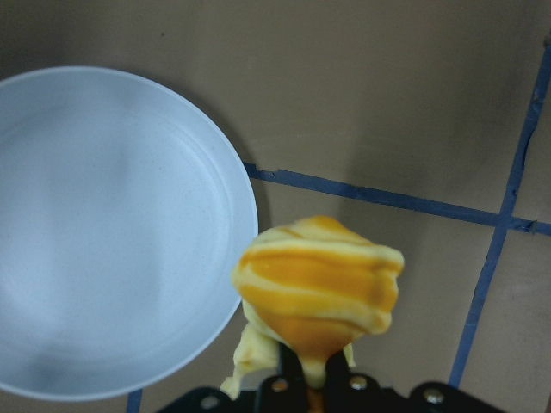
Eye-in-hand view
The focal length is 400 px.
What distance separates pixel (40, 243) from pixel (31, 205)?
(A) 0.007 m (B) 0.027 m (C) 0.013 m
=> B
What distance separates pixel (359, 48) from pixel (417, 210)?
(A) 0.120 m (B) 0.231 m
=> A
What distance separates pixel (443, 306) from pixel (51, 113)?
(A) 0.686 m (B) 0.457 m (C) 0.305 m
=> C
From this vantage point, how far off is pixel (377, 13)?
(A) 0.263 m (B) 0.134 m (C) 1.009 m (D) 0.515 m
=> A
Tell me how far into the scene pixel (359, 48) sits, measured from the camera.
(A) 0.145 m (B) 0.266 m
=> B
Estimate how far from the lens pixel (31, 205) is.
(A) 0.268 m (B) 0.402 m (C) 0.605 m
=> A
